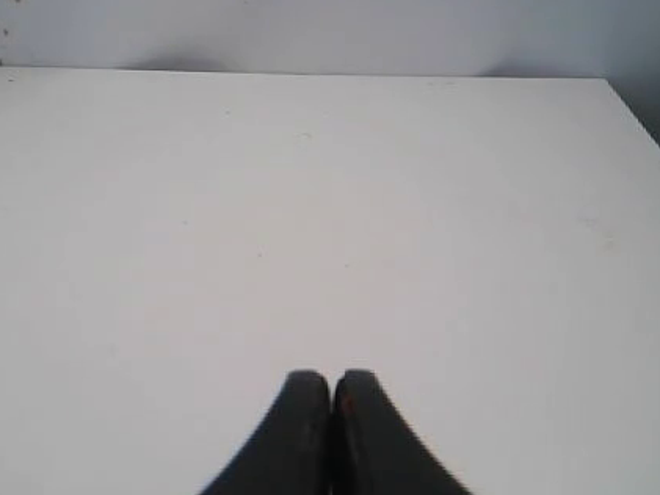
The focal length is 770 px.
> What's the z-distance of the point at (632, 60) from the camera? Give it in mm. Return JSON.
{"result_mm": 754}
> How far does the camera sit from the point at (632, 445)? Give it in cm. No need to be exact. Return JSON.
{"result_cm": 37}
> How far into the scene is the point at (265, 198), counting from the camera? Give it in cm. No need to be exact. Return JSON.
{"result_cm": 54}
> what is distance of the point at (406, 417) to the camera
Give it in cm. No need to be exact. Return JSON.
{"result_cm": 38}
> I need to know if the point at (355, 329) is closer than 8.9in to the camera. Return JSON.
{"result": false}
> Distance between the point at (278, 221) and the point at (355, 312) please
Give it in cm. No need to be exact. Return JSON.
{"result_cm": 11}
